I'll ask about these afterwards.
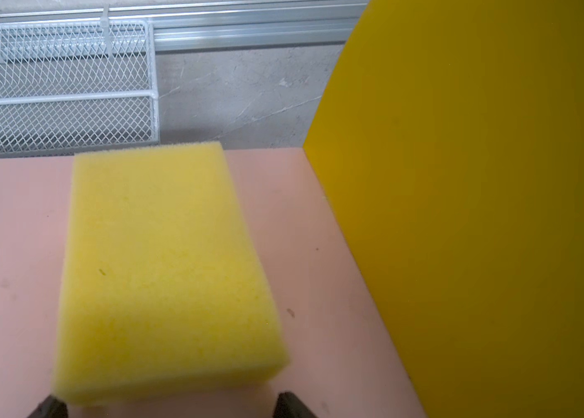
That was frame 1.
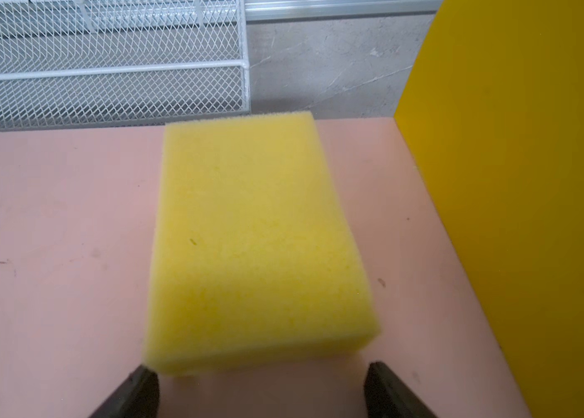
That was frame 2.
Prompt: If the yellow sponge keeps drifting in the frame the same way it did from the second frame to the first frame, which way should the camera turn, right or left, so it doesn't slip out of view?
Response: left

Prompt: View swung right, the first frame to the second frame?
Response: no

